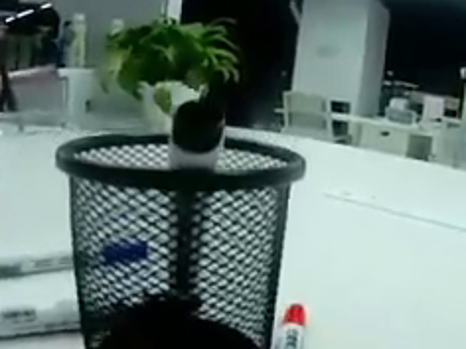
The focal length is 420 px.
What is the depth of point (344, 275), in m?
0.298
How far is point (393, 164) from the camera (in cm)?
91.1
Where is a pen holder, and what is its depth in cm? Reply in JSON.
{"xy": [174, 320], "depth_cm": 12.4}
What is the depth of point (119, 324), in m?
0.124
